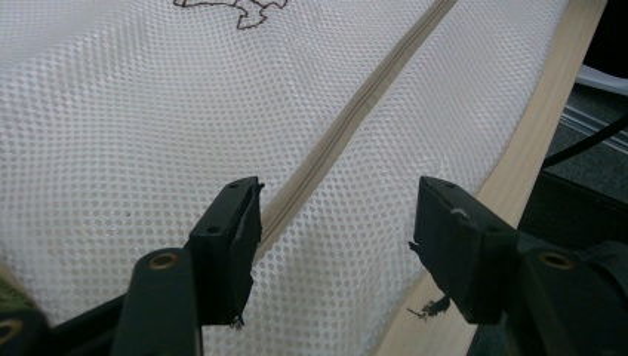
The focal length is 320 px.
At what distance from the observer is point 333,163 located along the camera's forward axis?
0.173 m

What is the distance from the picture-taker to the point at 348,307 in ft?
0.468

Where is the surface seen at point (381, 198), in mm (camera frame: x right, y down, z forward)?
(35, 10, 166)

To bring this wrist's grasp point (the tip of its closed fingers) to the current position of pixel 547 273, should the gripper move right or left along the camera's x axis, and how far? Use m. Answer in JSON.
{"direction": "right", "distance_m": 0.036}

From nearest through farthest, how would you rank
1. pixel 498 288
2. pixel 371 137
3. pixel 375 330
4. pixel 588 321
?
1. pixel 588 321
2. pixel 498 288
3. pixel 375 330
4. pixel 371 137

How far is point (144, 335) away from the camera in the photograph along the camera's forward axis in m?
0.049

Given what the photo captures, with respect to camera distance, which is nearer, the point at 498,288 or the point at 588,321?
the point at 588,321

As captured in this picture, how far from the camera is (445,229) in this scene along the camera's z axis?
0.086m

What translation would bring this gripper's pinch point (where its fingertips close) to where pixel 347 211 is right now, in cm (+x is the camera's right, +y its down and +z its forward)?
(0.7, 0.9, 4.9)

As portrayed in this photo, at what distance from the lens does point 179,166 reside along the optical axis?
170mm

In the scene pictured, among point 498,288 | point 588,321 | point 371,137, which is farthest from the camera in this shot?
point 371,137

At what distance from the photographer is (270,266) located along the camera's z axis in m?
0.149

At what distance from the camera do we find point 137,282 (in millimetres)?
61

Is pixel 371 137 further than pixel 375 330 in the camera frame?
Yes

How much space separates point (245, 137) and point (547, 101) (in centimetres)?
19.0

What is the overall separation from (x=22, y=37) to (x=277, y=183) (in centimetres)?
19.1

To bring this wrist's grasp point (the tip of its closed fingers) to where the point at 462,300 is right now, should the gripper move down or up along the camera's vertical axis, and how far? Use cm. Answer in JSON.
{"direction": "down", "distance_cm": 2.2}

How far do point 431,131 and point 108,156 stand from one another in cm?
17.9

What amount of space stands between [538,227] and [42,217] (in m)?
0.373

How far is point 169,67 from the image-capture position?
0.650 ft

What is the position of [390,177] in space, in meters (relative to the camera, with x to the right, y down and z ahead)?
(0.041, -0.001, 0.172)

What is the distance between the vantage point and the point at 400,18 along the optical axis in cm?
22.0

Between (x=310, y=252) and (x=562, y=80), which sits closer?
(x=310, y=252)

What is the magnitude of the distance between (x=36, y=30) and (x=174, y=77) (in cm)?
9.8

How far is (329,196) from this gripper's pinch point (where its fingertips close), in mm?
52

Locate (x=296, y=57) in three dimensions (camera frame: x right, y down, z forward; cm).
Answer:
(-1.1, -7.5, 20.0)

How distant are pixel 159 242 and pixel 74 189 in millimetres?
54
